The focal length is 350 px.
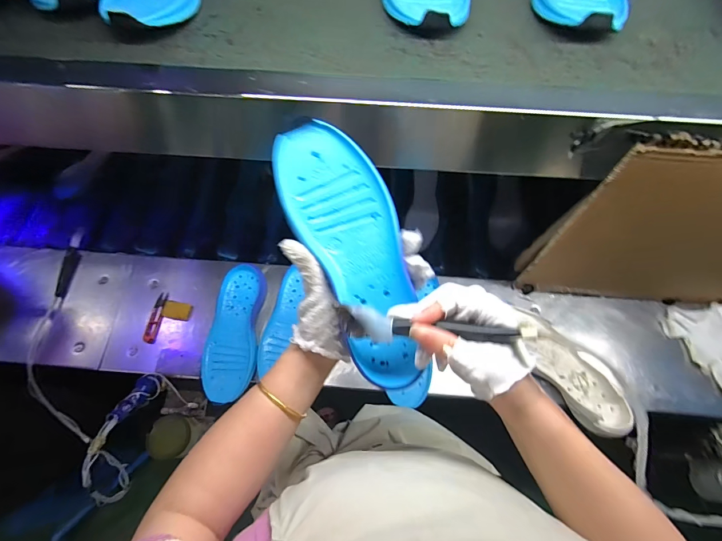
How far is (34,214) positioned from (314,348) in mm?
939

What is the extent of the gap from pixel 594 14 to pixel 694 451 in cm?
83.9

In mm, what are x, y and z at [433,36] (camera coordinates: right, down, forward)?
(85, -271, 409)

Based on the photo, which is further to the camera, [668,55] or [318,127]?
[668,55]

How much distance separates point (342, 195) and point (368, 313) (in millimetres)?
118

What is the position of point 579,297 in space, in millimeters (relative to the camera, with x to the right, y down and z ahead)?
(451, 56, 728)

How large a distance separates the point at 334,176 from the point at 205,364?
1.564ft

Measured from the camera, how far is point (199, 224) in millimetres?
838

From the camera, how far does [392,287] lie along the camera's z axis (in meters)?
0.344

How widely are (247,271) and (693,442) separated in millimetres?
959

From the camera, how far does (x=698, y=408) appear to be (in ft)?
2.109

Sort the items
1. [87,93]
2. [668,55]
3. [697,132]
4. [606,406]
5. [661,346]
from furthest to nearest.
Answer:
1. [87,93]
2. [661,346]
3. [606,406]
4. [668,55]
5. [697,132]

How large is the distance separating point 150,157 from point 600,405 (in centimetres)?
106.1

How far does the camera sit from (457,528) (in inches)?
9.05

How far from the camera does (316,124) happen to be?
320 mm

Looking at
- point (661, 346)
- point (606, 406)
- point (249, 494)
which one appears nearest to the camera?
point (249, 494)

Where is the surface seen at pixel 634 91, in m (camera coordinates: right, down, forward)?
(0.291, -0.190, 0.374)

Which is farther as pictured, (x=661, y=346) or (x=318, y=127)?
(x=661, y=346)

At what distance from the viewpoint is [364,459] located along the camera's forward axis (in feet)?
1.019

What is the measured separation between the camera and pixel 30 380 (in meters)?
0.659

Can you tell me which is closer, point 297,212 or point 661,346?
point 297,212

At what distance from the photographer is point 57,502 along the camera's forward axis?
0.995 m

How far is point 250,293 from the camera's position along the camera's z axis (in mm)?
697
